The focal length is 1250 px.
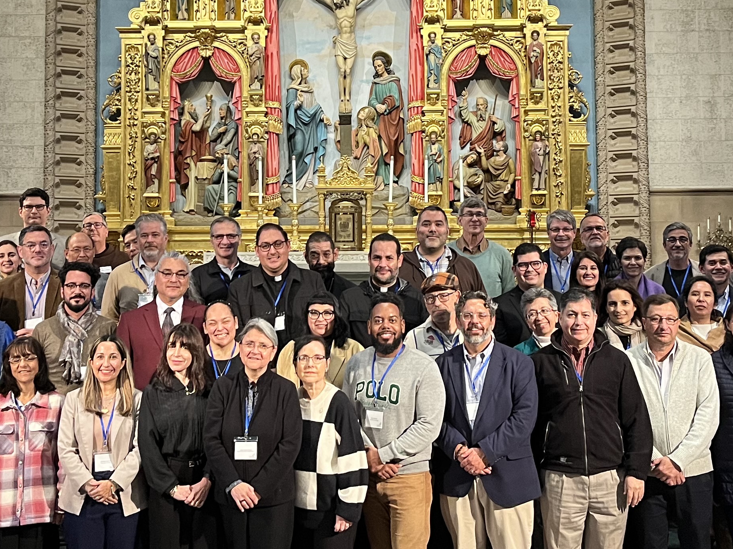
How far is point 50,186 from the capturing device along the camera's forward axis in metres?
15.0

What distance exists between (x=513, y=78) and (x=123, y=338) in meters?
9.12

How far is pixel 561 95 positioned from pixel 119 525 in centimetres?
983

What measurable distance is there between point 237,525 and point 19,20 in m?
10.6

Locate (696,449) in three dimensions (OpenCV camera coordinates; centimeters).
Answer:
(159, 84, 613)

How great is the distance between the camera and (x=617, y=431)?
605 centimetres

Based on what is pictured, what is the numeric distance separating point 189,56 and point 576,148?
4723mm

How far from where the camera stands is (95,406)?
6.06 m

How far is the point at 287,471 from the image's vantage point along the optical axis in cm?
589

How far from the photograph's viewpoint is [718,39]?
49.1 feet

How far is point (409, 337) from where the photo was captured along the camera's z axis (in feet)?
20.1

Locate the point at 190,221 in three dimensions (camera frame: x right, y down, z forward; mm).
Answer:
(-2057, -627, 14632)

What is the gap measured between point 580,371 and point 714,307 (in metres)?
1.58

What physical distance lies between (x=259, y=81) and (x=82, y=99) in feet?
7.35

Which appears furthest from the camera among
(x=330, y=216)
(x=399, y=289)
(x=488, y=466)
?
(x=330, y=216)

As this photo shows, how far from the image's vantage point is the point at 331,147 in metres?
15.0

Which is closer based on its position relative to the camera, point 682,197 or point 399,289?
point 399,289

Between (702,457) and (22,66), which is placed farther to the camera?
(22,66)

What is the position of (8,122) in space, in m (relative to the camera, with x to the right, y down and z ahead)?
(-4.31, -1.83, 14.96)

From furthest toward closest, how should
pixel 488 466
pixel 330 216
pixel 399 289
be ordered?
pixel 330 216
pixel 399 289
pixel 488 466

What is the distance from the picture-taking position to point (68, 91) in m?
15.1

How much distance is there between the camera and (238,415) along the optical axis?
5929mm
